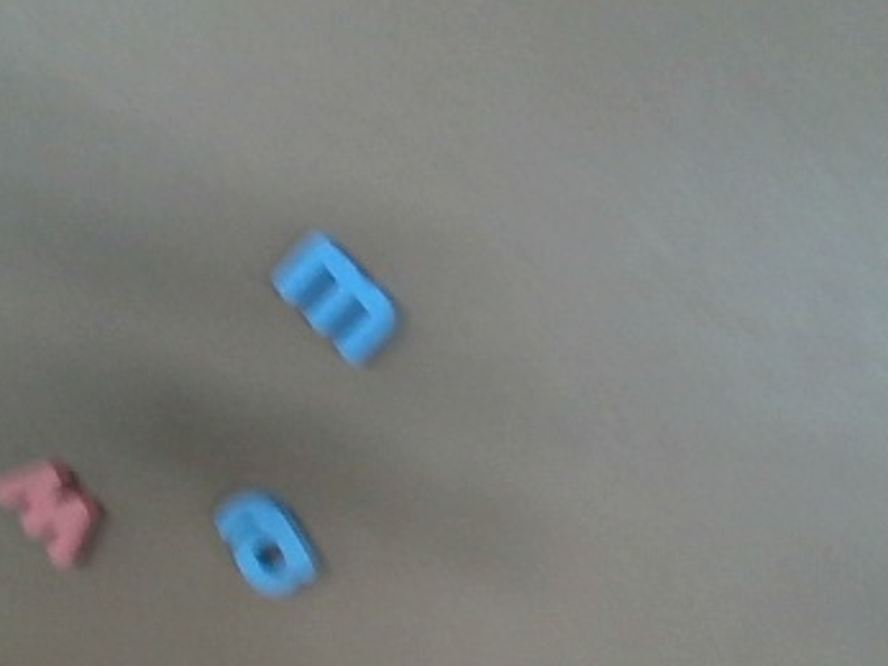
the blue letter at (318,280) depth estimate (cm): 32.0
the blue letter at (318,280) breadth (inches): 0.9
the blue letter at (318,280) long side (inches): 1.6
